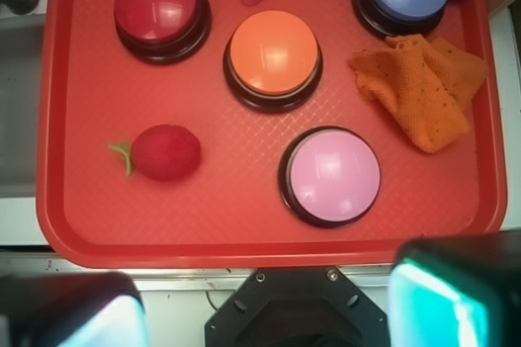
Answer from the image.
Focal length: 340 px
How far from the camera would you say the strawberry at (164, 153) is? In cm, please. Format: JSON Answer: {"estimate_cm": 25.6}
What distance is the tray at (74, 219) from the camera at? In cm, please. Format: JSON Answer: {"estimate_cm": 29.0}
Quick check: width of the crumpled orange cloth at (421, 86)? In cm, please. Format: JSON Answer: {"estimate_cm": 9.9}
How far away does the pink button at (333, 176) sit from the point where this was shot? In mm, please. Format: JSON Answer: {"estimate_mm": 268}
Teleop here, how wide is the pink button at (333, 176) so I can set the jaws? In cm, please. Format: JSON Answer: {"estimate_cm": 8.4}
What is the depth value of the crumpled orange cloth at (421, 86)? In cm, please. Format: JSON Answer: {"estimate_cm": 27.2}
